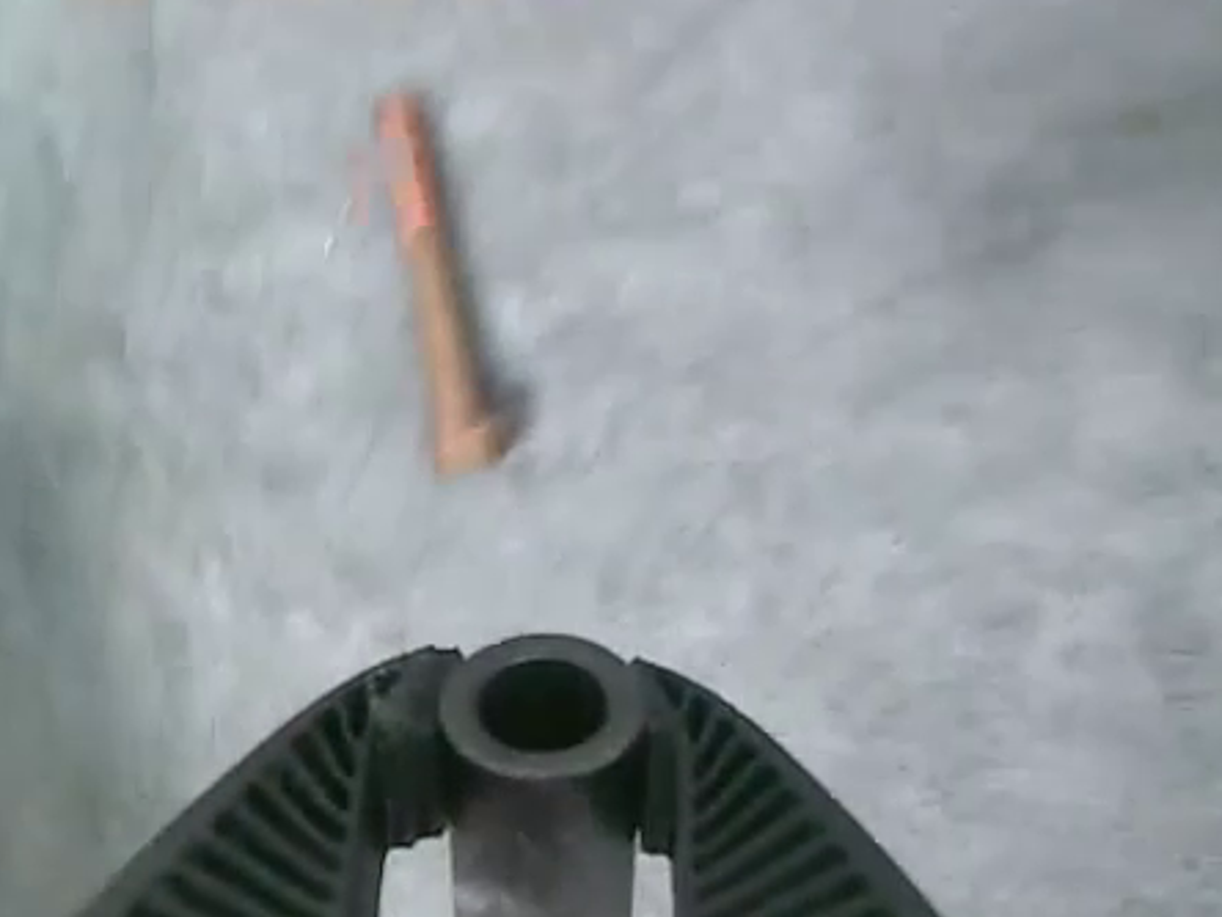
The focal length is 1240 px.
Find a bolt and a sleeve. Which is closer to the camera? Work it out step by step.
Bolt: at (436, 285), depth ≈ 25.6 cm
Sleeve: at (540, 835), depth ≈ 11.7 cm
Compare the depths: 11.7 < 25.6
Answer: sleeve
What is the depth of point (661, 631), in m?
0.27
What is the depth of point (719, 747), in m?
0.12
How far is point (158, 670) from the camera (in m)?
0.28
